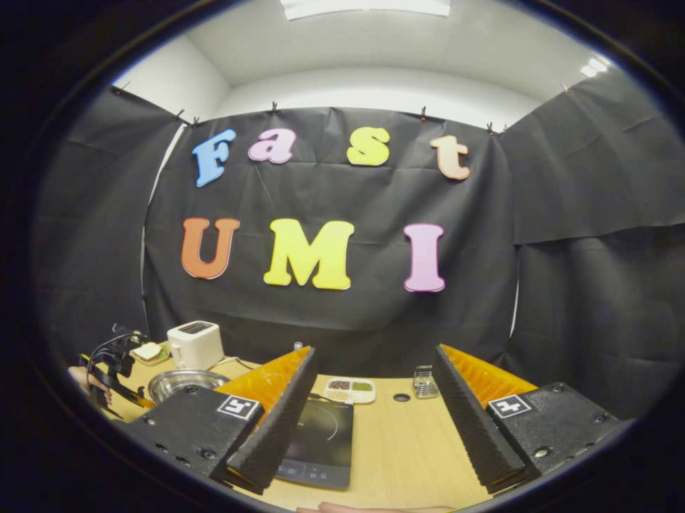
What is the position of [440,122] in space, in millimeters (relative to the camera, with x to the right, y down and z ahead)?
(520, -873, 993)

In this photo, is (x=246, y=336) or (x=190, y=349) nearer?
(x=190, y=349)

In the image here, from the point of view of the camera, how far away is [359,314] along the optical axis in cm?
89.2

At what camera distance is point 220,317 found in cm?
89.5

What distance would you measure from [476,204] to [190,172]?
150.0 centimetres

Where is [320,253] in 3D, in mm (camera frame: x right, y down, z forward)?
(-91, -15, 950)

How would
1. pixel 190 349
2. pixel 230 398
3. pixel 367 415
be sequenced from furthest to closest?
pixel 190 349 → pixel 367 415 → pixel 230 398

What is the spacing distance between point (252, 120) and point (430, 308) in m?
1.491

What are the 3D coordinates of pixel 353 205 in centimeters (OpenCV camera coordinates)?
(4.5, -25.0, 96.8)

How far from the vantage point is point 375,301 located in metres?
0.893

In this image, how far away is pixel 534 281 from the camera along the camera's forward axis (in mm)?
682

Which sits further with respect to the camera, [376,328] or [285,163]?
[285,163]

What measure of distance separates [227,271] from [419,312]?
853 millimetres

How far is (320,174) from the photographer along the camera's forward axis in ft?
3.282

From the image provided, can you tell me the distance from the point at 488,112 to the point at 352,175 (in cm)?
112.0

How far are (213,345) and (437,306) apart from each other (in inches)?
36.16

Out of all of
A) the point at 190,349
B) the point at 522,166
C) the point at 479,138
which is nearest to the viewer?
the point at 190,349

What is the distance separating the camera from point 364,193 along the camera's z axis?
970 millimetres

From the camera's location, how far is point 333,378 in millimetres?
711

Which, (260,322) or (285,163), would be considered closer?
(260,322)

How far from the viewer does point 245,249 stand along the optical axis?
0.958 meters

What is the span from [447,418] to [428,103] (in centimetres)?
172.7

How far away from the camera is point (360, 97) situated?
3.574 feet
